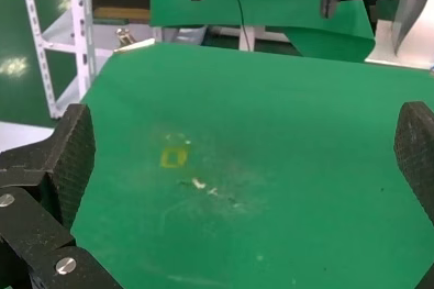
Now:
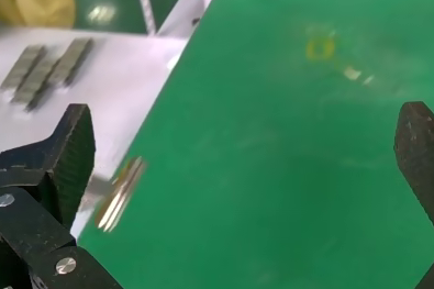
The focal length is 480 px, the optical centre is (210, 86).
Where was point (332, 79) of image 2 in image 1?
[179, 189]
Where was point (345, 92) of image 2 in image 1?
[188, 204]
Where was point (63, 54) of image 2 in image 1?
out of view
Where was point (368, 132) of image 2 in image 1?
[203, 245]
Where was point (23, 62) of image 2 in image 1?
out of view
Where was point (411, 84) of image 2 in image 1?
[250, 195]
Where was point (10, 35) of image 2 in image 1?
out of view
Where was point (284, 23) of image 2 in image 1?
[145, 128]
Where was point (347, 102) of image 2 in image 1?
[190, 213]
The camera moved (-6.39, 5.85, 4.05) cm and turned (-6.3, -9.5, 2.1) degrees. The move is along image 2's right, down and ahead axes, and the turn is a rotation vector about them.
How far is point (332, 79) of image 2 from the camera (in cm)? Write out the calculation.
In image 1: (179, 189)
Lens distortion: small
Without the rotation = (179, 189) rotated by (6.3, 9.5, -2.1) degrees = (261, 135)
Shift in x = 261 - 332 = -71 px
Pixels from centre = 261 - 210 = 51 px
Depth = (focal length · move right - pixels from centre · move ahead) / shift = (480 · (-6.39) - 51 · 4.05) / (-71) = (-3067.2 - 206.55) / (-71) = -3273.75 / (-71) = 46.1 cm
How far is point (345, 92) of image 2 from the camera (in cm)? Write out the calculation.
In image 1: (188, 204)
Lens distortion: small
Without the rotation = (188, 204) rotated by (6.3, 9.5, -2.1) degrees = (271, 149)
Shift in x = 271 - 345 = -74 px
Pixels from centre = 271 - 210 = 61 px
Depth = (focal length · move right - pixels from centre · move ahead) / shift = (480 · (-6.39) - 61 · 4.05) / (-74) = (-3067.2 - 247.05) / (-74) = -3314.25 / (-74) = 44.8 cm
